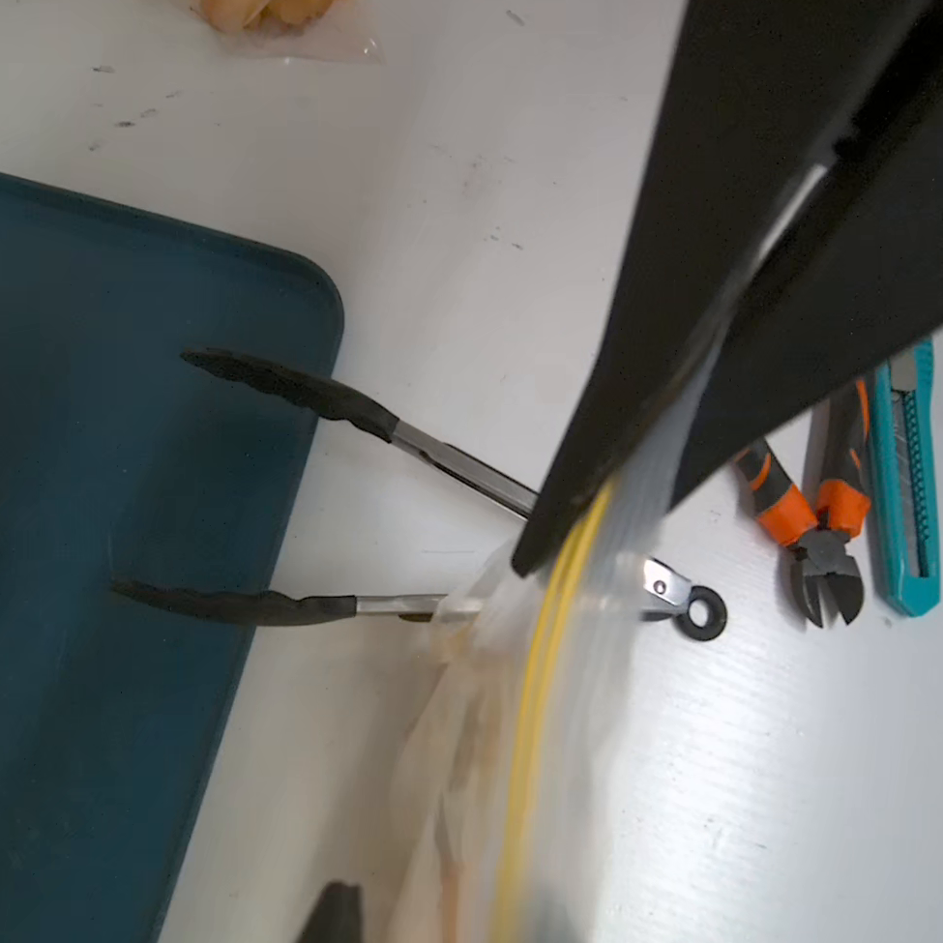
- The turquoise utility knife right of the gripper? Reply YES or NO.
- YES
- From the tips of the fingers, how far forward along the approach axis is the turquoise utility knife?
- Along the gripper's pointing direction, the turquoise utility knife lies ahead of the fingertips by 22.9cm.
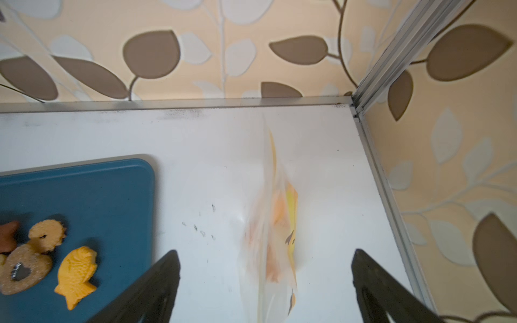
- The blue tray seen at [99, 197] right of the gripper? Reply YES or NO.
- NO
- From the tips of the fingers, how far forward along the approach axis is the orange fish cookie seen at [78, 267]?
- Along the gripper's pointing direction, the orange fish cookie seen at [78, 267] lies ahead of the fingertips by 8.5cm.
